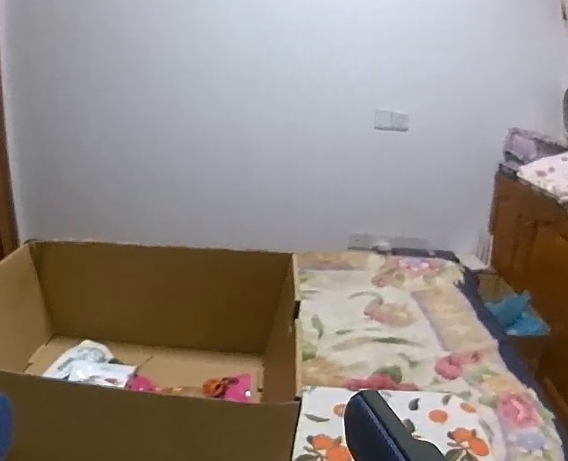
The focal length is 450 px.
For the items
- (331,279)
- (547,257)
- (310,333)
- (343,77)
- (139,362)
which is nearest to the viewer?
(139,362)

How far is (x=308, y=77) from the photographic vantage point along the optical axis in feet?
6.579

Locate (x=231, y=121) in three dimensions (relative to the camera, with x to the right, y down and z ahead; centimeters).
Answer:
(-23.1, -51.2, 206.1)

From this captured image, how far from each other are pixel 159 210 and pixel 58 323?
1754mm

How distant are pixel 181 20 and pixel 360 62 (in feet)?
2.758

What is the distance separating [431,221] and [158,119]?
1.434 metres

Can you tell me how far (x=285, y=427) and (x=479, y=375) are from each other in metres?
0.829

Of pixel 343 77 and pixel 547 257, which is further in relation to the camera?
pixel 343 77

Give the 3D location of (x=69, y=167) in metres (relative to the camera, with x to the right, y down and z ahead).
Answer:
(-1.082, -0.343, 2.109)

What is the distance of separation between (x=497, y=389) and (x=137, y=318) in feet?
2.612

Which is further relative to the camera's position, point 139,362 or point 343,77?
point 343,77

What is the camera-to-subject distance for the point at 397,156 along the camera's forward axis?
2.125 metres

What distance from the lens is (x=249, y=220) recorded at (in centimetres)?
221.6

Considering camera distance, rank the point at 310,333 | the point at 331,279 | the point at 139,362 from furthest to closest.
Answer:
the point at 331,279 → the point at 310,333 → the point at 139,362

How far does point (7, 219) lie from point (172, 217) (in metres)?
0.867

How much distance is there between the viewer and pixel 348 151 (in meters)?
2.116

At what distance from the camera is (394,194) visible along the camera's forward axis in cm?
218.2

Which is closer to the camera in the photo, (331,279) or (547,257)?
(331,279)

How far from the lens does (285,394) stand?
0.952 ft

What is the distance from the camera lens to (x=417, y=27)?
76.00 inches

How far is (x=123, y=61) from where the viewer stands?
1.955 metres

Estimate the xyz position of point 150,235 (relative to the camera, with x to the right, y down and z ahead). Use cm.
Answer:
(-67.8, 2.5, 223.0)

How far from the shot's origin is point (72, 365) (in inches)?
16.18
